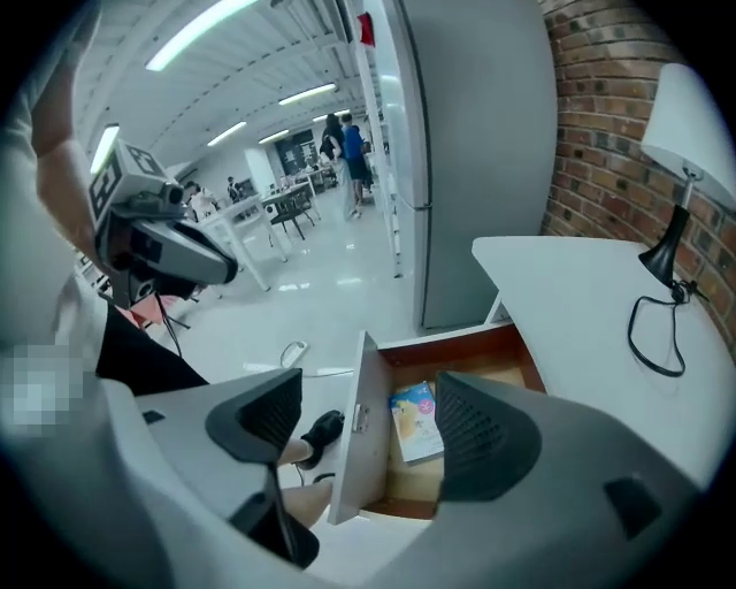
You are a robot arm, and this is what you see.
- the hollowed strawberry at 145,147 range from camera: Hollowed strawberry not visible
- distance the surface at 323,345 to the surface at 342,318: 0.230 m
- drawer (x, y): 357,429
